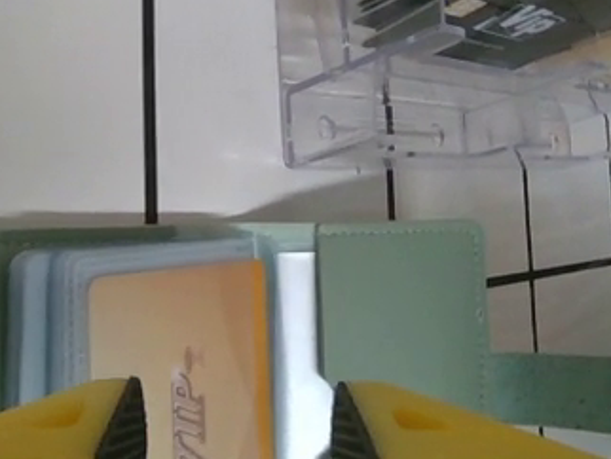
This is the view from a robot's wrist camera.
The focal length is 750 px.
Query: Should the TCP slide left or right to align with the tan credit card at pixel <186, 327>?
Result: left
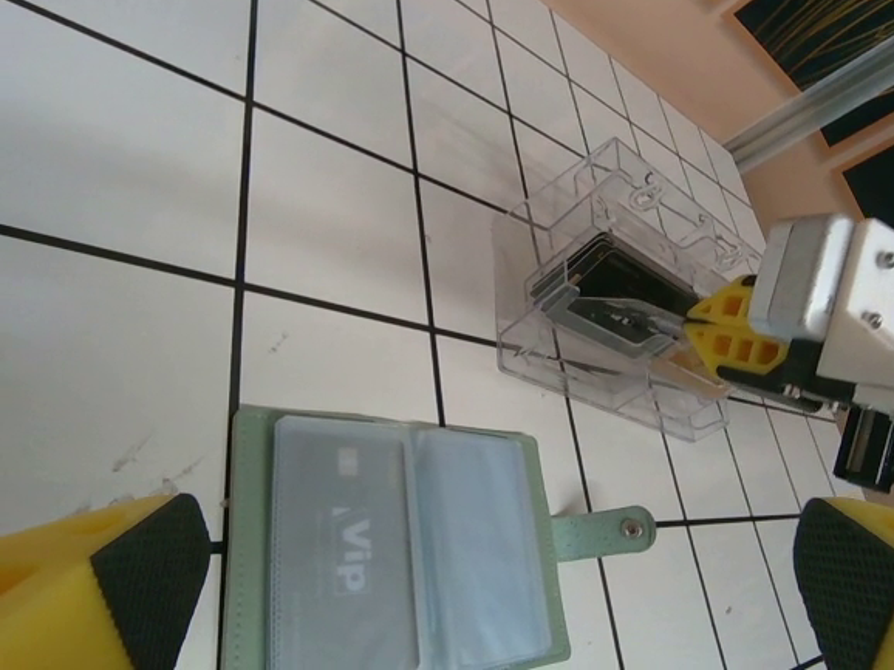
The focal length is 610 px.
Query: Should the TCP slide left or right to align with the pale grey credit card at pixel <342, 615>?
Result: left
